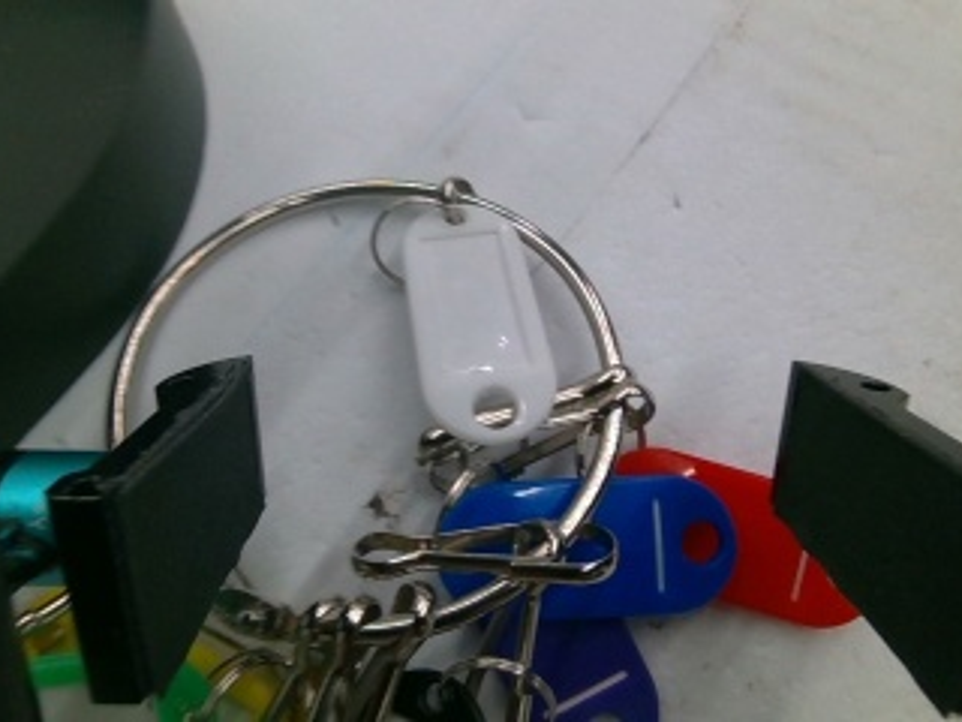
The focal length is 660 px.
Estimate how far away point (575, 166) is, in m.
0.138
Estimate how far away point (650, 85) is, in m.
0.146
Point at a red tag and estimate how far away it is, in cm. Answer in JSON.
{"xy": [780, 585], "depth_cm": 10.6}
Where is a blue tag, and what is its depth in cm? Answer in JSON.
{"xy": [662, 515], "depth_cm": 10.3}
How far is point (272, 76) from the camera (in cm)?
14.4
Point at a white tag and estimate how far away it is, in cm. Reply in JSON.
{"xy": [488, 368], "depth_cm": 10.6}
